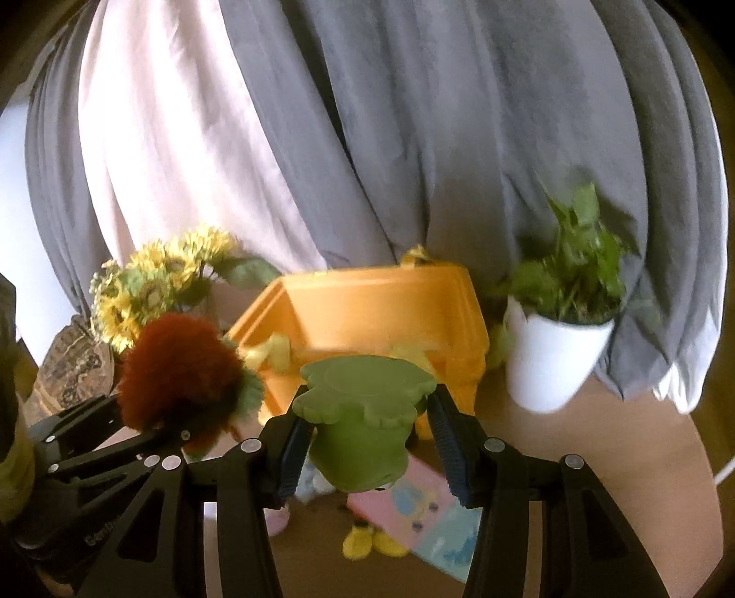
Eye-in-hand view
pixel <491, 277> camera depth: 38 cm
camera range to pixel <363, 152>: 32 cm
3D dist pixel <257, 137> to pixel <363, 196>: 23 cm
